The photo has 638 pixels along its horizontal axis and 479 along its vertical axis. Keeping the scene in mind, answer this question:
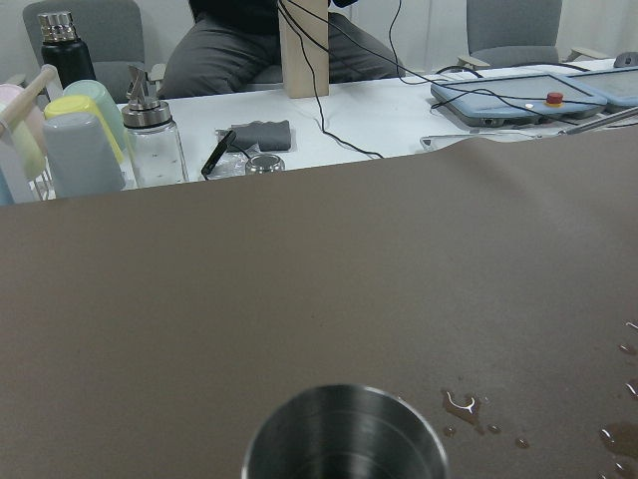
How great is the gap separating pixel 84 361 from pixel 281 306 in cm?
12.7

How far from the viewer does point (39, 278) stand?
0.353 meters

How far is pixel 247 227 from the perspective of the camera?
0.409 meters

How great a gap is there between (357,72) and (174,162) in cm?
84.2

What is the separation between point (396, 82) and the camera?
1.148 m

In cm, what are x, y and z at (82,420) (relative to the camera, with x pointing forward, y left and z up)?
(25.0, 12.8, -9.6)

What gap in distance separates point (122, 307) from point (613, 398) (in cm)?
31.1

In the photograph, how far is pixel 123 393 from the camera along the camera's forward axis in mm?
264

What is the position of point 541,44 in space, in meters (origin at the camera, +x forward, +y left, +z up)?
(2.020, -0.971, 0.864)

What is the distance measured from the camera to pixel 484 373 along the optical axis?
0.889 feet

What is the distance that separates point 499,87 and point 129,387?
3.160 ft

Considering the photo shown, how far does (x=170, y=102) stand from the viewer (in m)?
1.064

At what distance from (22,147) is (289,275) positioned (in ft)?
1.312

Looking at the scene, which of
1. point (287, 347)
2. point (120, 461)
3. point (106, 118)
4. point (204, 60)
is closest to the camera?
point (120, 461)

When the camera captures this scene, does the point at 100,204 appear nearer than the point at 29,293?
No

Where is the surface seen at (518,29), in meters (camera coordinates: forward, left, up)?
(1.960, -0.845, 0.902)

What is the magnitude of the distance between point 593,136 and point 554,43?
5.925ft

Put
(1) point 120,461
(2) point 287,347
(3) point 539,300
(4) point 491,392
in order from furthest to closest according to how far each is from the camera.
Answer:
(3) point 539,300 → (2) point 287,347 → (4) point 491,392 → (1) point 120,461

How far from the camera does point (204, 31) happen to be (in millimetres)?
1239

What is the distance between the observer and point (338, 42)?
126.5cm

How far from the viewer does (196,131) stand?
2.942ft

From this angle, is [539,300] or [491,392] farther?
[539,300]

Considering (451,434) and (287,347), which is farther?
(287,347)
